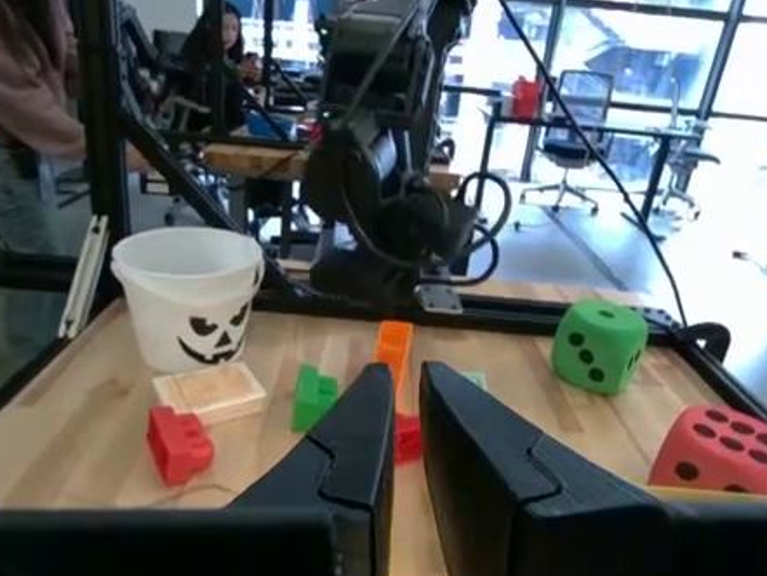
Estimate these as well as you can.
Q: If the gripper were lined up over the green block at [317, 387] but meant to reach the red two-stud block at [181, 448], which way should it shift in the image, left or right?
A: Left
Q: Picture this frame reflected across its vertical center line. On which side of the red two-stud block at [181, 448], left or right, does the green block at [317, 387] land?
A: Left
